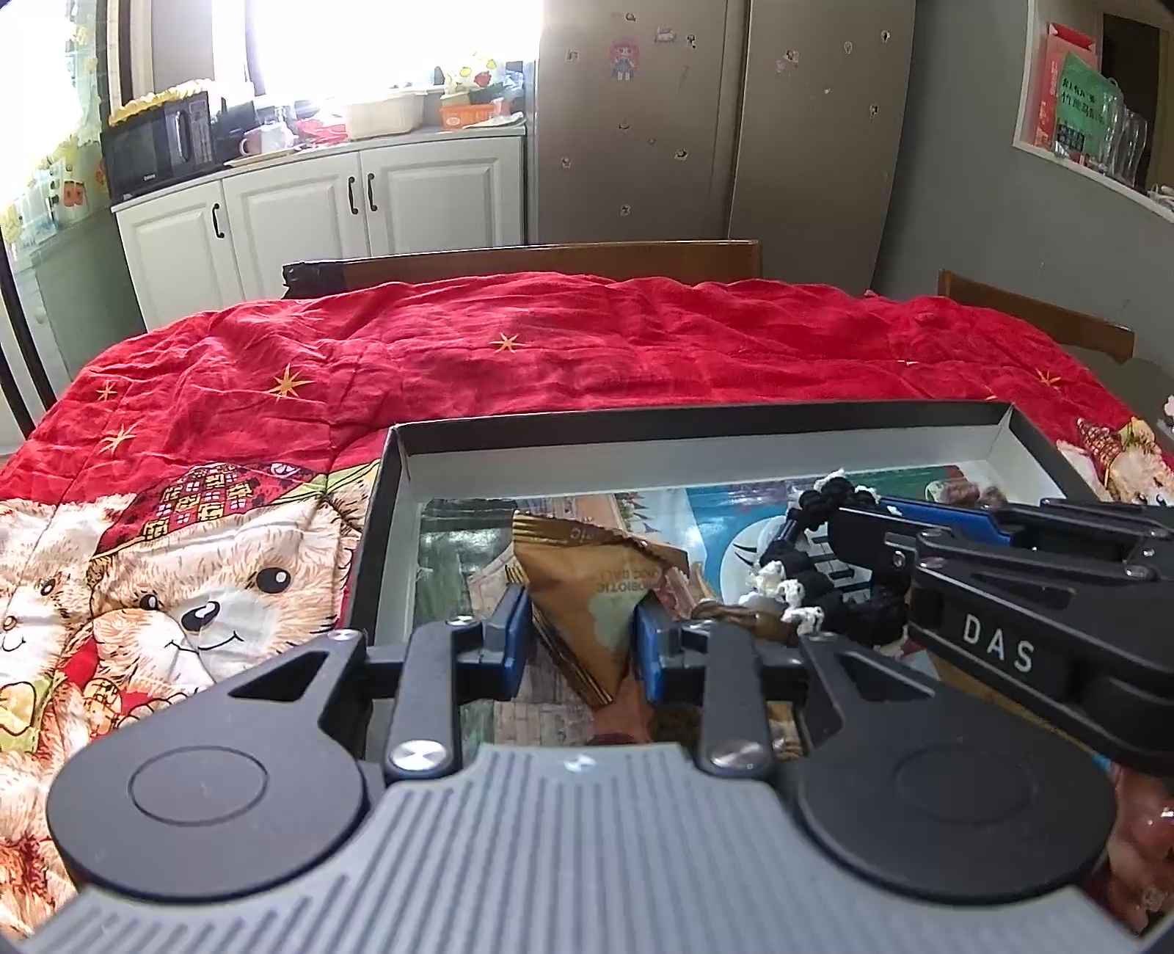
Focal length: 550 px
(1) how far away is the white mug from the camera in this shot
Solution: ~48.0 inches.
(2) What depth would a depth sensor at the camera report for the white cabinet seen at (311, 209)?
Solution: ~51.1 inches.
